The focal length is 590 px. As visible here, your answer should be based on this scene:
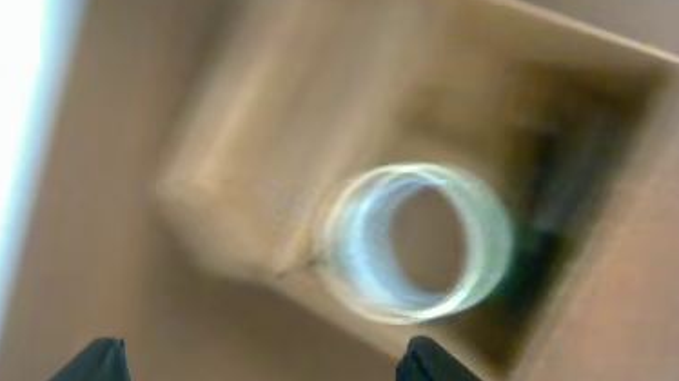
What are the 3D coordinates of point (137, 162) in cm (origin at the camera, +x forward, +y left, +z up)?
(40.8, 14.5, 2.0)

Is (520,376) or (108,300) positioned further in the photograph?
(108,300)

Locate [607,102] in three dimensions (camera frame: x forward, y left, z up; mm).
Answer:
(358, -155, 52)

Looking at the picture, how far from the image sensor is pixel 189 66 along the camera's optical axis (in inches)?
15.73

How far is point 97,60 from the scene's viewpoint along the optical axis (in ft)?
1.349

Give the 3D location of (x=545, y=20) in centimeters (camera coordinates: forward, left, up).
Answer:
(36.2, -12.2, 10.2)

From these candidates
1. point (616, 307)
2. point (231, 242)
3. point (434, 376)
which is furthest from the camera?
point (231, 242)

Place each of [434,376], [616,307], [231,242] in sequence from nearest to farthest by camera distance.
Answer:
1. [434,376]
2. [616,307]
3. [231,242]

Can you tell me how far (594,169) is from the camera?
36.1cm

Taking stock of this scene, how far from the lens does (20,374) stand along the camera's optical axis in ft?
1.404

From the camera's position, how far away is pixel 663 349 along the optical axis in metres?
0.358

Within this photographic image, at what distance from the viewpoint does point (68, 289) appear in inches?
16.52

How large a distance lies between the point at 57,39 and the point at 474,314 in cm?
35.1

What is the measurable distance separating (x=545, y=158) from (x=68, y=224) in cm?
32.9

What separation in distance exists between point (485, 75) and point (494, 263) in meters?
0.115

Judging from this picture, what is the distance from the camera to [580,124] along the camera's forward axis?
14.21 inches

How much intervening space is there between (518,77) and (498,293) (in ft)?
0.429

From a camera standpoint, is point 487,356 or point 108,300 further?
point 108,300

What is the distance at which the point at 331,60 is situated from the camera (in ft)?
1.259

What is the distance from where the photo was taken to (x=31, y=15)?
419 mm

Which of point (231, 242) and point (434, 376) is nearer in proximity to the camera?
point (434, 376)

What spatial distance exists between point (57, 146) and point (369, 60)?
0.780 ft

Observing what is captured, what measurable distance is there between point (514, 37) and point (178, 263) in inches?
10.38
